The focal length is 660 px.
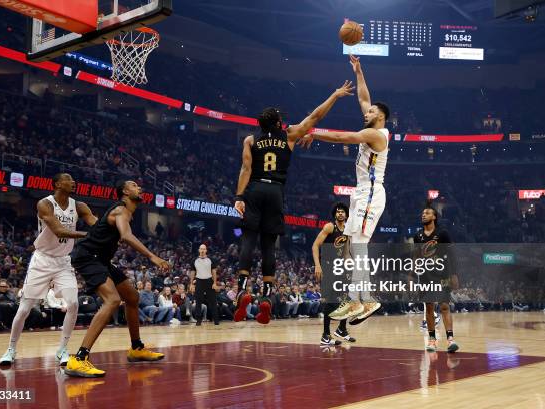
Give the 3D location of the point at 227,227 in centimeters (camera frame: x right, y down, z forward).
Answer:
(-248, 126, 3691)

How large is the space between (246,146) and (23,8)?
10.3 ft

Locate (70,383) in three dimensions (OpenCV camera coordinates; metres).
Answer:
(-1.94, 1.72, 6.35)

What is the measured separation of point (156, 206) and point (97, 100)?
765cm

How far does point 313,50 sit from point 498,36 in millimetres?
13812

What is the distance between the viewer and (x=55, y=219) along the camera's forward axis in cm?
745

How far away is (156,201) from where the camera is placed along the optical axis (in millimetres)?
27997

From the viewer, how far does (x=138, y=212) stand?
31.5m

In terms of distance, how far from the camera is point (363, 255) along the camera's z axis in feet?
28.0

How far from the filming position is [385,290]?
94.2 ft

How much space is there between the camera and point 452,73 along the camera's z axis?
4999 centimetres

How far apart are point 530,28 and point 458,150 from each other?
988 centimetres

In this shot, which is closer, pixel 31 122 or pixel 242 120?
pixel 31 122

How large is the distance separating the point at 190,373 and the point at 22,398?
6.86ft

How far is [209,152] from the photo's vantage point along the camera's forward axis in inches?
1480

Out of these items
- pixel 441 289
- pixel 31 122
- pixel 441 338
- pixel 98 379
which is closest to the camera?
pixel 98 379

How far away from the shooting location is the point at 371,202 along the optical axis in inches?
318

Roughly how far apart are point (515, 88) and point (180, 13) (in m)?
26.8

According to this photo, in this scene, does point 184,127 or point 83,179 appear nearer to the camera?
point 83,179

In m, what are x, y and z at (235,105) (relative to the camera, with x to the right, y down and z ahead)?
(-2.26, -6.10, 40.95)

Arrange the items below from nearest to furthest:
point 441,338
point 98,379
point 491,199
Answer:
point 98,379 < point 441,338 < point 491,199

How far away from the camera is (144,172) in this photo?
30.6 meters

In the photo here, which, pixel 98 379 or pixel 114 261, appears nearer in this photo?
pixel 98 379
